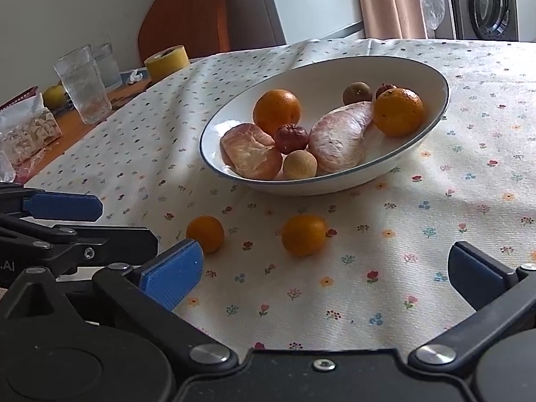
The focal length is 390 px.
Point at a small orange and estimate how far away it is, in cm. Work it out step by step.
Position in the image: (399, 111)
Edge pixels: (373, 112), (425, 112)
Apparent size = 425 − 373 = 52 px
Physical size ≈ 4.0 cm
Depth = focal length × physical size / apparent size = 390 × 4.0 / 52 = 30.0 cm
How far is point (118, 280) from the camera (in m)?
0.079
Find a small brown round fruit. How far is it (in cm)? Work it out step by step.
Position in the image: (290, 137)
Edge pixels: (275, 143), (307, 132)
Apparent size = √((307 − 275)² + (143 − 132)²) = 34 px
Physical size ≈ 2.6 cm
Depth = focal length × physical size / apparent size = 390 × 2.6 / 34 = 29.8 cm
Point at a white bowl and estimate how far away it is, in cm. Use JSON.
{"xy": [319, 85], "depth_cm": 38.7}
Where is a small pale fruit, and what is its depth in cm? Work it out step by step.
Position in the image: (299, 165)
Edge pixels: (282, 165), (317, 165)
Apparent size = 317 − 282 = 35 px
Physical size ≈ 2.5 cm
Depth = focal length × physical size / apparent size = 390 × 2.5 / 35 = 27.9 cm
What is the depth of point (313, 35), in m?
1.189
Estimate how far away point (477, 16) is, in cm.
167.1
